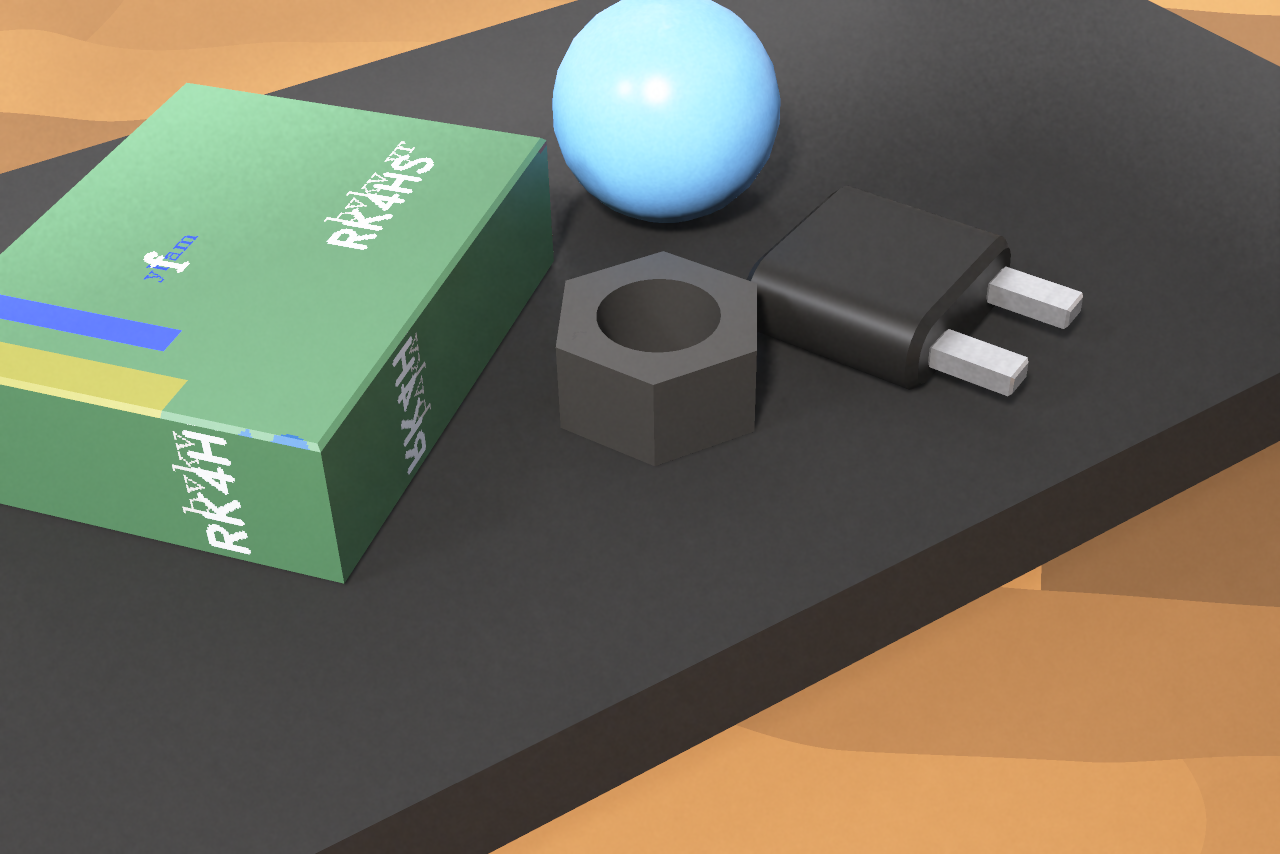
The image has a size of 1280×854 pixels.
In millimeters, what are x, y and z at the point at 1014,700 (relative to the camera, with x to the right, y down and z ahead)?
(57, 42, 264)

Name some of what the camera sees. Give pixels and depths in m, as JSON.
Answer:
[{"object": "ball", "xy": [666, 108], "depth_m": 0.305}, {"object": "plug", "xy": [900, 292], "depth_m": 0.289}]

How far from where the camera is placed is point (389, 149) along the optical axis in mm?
304

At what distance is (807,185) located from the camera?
0.34 meters

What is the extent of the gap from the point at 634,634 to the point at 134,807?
7.3 cm

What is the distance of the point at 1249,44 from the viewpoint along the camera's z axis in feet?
1.39

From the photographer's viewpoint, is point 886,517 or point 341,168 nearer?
point 886,517

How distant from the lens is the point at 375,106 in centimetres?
37.2

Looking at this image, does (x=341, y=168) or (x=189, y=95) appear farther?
(x=189, y=95)

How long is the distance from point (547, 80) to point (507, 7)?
0.08m

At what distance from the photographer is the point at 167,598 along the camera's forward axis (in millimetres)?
259

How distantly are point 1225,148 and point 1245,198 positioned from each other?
0.74 inches

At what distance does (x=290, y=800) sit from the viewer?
229mm

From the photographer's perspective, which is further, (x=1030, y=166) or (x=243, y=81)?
(x=243, y=81)

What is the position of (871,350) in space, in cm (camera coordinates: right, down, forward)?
(3.8, -1.3, 28.8)

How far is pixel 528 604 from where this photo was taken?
25.6 centimetres

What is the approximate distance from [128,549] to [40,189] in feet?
0.37

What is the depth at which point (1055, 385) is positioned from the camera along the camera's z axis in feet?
0.96
